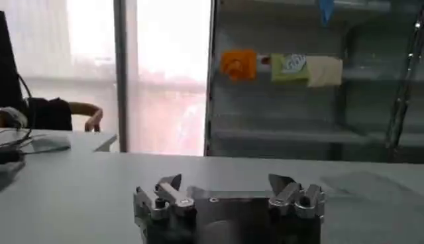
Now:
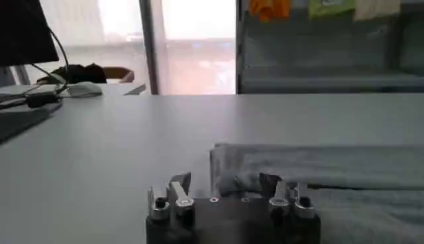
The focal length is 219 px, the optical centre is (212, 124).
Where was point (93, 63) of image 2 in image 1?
[58, 98]
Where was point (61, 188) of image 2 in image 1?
out of view
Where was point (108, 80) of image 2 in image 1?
[73, 116]
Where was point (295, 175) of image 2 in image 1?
out of view
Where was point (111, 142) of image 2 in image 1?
[82, 220]
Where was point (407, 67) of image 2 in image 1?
[350, 125]
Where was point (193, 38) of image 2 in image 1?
[166, 81]
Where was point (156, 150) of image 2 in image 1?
[129, 234]
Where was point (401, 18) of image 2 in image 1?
[343, 85]
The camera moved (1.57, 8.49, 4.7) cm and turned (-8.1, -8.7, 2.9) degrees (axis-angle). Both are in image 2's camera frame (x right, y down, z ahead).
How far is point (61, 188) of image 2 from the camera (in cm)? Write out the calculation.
Same point in image 1: out of view, so can't triangulate
Estimated depth ≈ 24.8 cm
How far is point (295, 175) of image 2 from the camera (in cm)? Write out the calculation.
Same point in image 1: out of view, so can't triangulate
Estimated depth ≈ 23.8 cm
